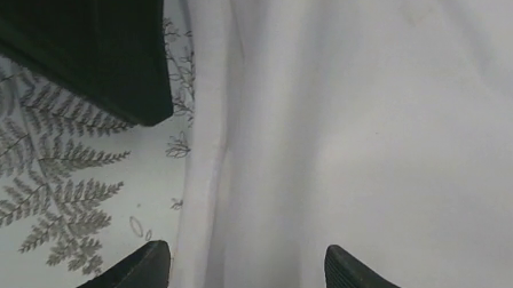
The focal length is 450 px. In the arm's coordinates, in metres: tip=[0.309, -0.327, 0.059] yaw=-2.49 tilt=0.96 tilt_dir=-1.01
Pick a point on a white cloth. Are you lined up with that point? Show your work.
White cloth: pixel (410, 109)
Going straight down, the gripper lands at: (232, 249)
Error right in the image: about 0.075 m
Error up in the image: about 0.061 m
Image right, in the arm's axes = (cos(yaw), sin(yaw)) = (cos(-2.49), sin(-2.49)) = (-0.795, -0.606)
Image up, in the arm's axes = (-sin(yaw), cos(yaw)) = (0.606, -0.795)
Move = error right * image right + error up * image up = 0.075 * (-0.795, -0.606) + 0.061 * (0.606, -0.795) = (-0.023, -0.094) m
Target = tip + move = (0.309, -0.327) + (-0.023, -0.094) = (0.286, -0.421) m
Distance to move = sqrt((-0.023)^2 + (-0.094)^2) = 0.097 m
Lined up (within 0.02 m)? 0.097 >= 0.02, so no
